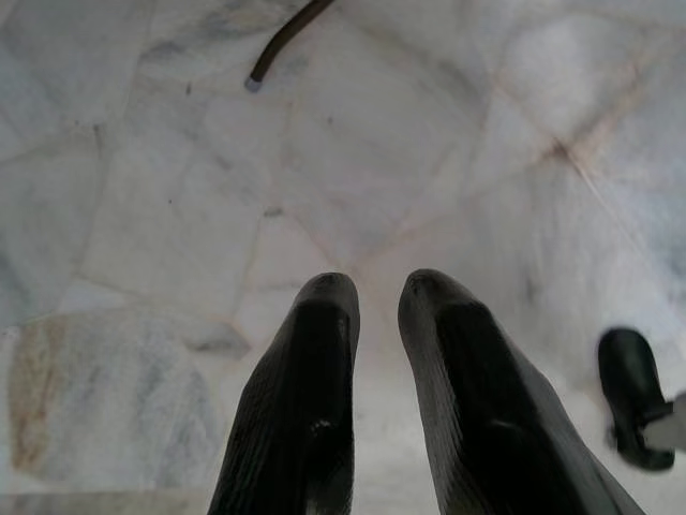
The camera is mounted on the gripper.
the spot at column 452, row 136/the spot at column 144, row 78 farther from lens:
the spot at column 144, row 78
camera range to the spot at column 85, row 244:
33.1 inches
sensor-to-spot at column 591, row 65 distance:
26.1 inches
est. distance the spot at column 281, row 70 to the spot at column 448, row 130:
12.4 inches
depth reading for the spot at column 363, row 235:
27.9 inches
the spot at column 448, row 130 distance from viewpoint:
27.3 inches
camera range to the spot at column 281, row 70:
30.0 inches
